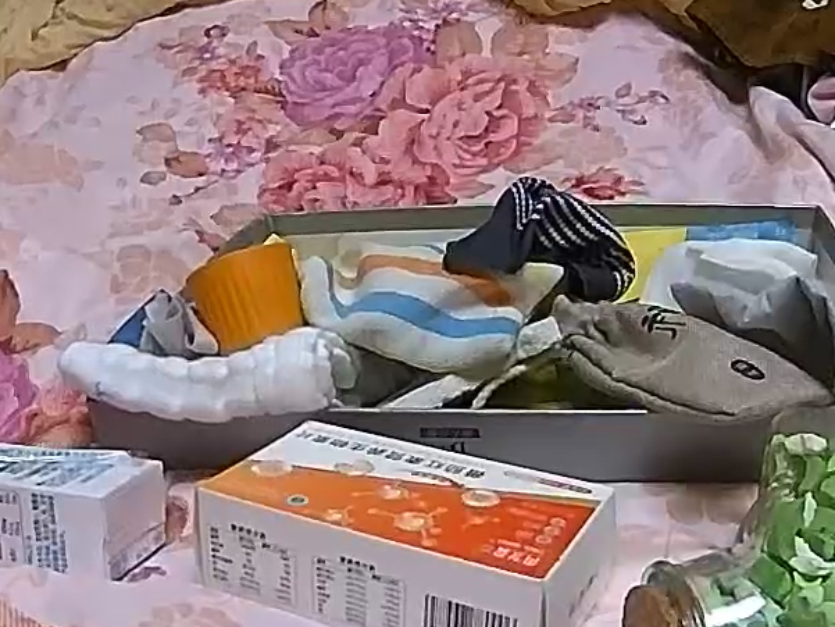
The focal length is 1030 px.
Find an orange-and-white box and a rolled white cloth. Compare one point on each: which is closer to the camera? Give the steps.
Orange-and-white box: pixel (404, 540), depth ~ 32.2 cm
Rolled white cloth: pixel (210, 380), depth ~ 40.1 cm
Depths: 32.2 < 40.1
Closer to the camera: orange-and-white box
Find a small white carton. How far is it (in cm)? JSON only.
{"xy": [22, 508], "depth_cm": 36.0}
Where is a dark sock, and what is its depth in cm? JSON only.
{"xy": [550, 241], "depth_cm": 48.0}
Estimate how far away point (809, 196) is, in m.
0.663
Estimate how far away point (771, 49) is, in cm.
81.8
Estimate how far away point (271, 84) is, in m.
0.835
